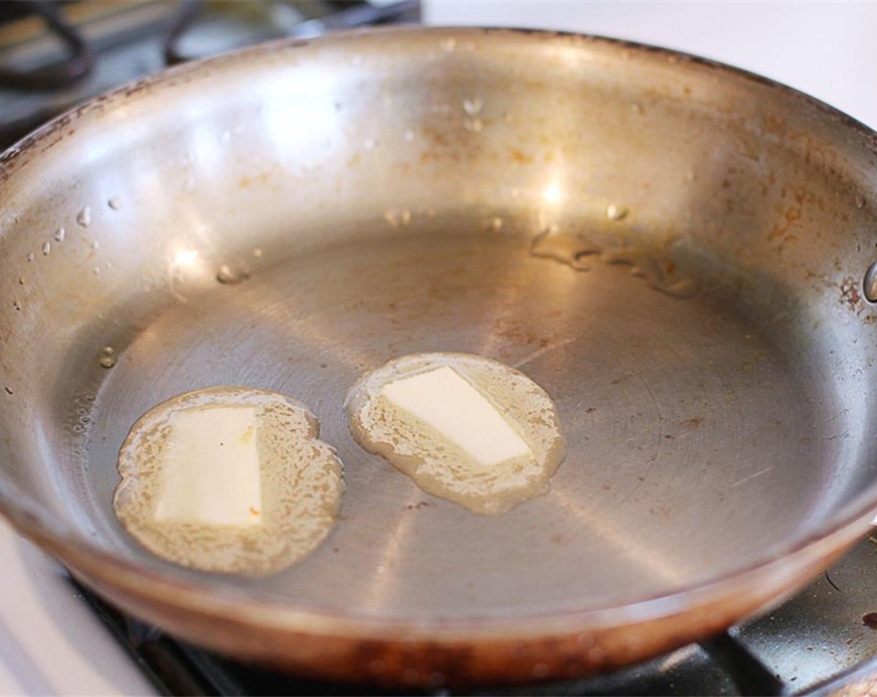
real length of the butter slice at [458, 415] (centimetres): 4.2
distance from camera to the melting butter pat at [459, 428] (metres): 0.435
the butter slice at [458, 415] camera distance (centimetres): 43.7
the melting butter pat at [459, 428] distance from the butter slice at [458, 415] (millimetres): 5
